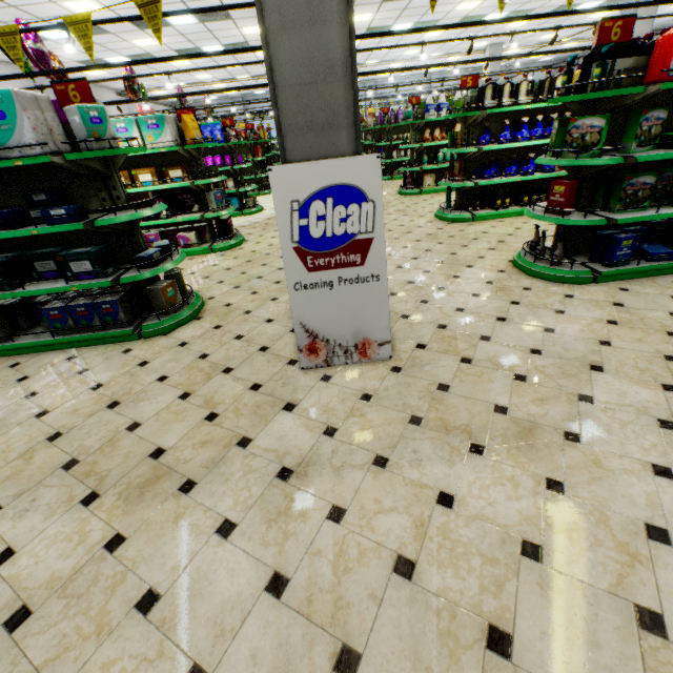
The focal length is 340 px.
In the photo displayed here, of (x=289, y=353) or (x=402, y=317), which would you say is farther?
(x=402, y=317)

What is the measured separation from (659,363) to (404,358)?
6.60ft

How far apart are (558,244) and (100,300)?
5.42m

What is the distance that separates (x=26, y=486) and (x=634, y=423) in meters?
4.10

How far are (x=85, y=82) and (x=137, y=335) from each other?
2490 millimetres

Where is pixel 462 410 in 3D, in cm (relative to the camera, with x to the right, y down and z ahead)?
(93, 55, 248)

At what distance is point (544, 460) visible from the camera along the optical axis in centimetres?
206

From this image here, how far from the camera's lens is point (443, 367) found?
294cm

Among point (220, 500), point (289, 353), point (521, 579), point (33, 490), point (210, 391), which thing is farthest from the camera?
point (289, 353)

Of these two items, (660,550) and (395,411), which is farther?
(395,411)

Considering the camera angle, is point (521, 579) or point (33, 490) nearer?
point (521, 579)

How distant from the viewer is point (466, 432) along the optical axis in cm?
230

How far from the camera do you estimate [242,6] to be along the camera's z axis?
14.1 feet

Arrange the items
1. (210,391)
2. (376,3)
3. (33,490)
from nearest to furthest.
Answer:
1. (33,490)
2. (210,391)
3. (376,3)

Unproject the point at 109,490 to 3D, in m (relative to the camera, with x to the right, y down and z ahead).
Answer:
(-1.48, 1.00, 2.19)

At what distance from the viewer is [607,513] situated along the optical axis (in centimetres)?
176

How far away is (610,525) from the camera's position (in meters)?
1.71

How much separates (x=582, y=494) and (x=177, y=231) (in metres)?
7.48

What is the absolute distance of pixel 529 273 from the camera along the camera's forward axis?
4.36 m

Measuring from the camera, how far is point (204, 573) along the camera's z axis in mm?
1704

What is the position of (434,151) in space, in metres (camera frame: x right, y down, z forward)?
(2.96, -5.56, 10.14)

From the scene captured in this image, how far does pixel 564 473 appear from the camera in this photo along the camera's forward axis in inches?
77.6

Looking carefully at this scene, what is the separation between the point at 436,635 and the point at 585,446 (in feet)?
4.78
